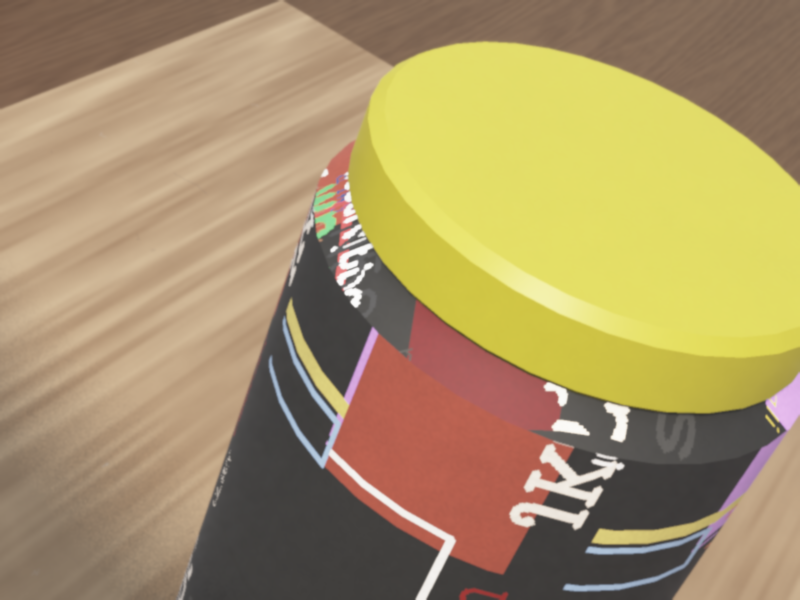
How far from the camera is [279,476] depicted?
0.732ft

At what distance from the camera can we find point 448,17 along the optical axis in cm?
228.8

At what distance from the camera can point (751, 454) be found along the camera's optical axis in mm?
203

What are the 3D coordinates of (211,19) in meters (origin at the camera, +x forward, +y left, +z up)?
(2.017, 0.282, 0.420)

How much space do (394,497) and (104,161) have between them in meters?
0.26

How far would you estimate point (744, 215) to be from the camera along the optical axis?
0.22 meters

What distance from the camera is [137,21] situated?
6.373 ft

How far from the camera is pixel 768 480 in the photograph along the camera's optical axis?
1.370ft

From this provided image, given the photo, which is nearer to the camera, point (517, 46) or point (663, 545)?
point (663, 545)

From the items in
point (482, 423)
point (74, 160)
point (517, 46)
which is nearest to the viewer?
point (482, 423)

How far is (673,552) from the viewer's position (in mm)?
213

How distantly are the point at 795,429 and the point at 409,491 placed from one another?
27.3cm

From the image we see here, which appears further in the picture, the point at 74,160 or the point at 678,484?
the point at 74,160

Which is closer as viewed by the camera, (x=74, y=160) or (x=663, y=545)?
(x=663, y=545)

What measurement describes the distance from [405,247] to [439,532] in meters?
0.04

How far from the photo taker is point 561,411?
190mm

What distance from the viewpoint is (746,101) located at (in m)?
2.41

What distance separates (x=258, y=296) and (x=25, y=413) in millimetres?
89

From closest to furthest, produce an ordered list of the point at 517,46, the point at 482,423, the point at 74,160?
1. the point at 482,423
2. the point at 517,46
3. the point at 74,160

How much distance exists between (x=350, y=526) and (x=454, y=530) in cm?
1.9

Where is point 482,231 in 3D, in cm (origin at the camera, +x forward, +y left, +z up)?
(18.8, -1.2, 1.0)

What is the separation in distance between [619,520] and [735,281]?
1.55 inches

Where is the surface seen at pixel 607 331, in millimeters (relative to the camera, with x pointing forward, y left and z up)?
(182, -28, -4)
